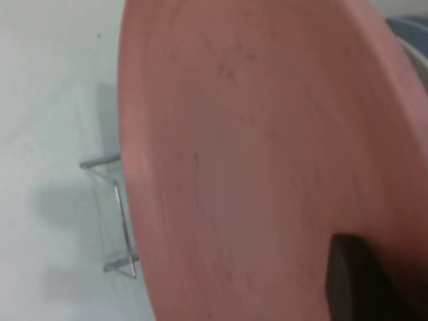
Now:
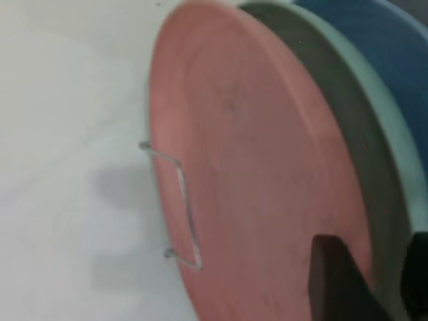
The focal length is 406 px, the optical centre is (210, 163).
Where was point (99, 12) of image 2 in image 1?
[43, 40]
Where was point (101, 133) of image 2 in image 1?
[45, 154]
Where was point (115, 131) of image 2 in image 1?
[59, 152]
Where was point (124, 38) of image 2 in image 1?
[68, 64]
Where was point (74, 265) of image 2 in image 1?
[17, 282]
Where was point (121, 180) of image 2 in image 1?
[64, 198]
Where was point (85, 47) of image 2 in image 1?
[29, 73]
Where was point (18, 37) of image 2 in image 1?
out of view
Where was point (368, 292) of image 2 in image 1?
on the gripper
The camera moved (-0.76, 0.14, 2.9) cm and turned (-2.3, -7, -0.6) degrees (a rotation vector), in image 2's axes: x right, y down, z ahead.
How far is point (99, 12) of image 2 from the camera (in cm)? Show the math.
Same point in image 1: (43, 40)
Lens distortion: small
Corrected for the turn = (43, 40) rotated by (2.3, 7, 0.6) degrees = (98, 26)
Shift in y = 26 − 12 = 14 px
Pixels from centre = 26 − 163 = -137 px
Depth = (focal length × move down − pixels from centre × move ahead) / shift = (406 × 0.14 − (-137) × 2.9) / 14 = (56.84 − (-397.3)) / 14 = 454.14 / 14 = 32.4 cm
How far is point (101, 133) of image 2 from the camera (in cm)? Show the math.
Same point in image 1: (45, 154)
Lens distortion: small
Corrected for the turn = (45, 154) rotated by (2.3, 7, 0.6) degrees = (100, 137)
Shift in y = 137 − 133 = 4 px, too small to triangulate
Depth ≈ 31.7 cm
